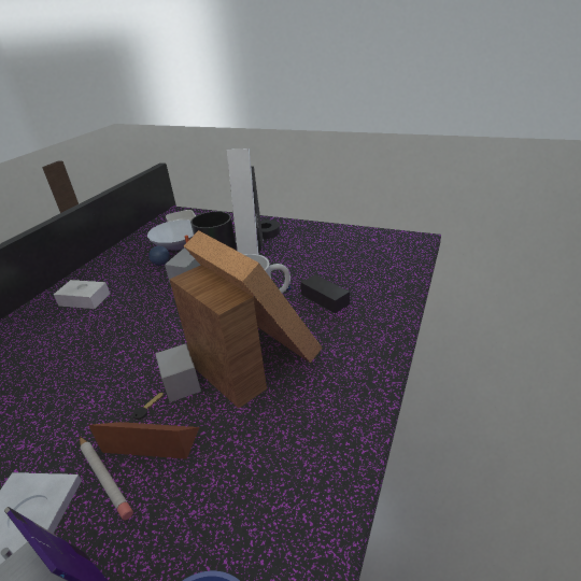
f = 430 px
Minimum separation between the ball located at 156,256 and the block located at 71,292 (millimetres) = 111
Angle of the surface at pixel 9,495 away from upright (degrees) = 90
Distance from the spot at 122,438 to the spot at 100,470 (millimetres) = 42
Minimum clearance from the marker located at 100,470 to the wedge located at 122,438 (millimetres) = 6
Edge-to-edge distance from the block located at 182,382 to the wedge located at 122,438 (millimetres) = 38
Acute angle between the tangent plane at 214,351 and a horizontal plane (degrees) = 90
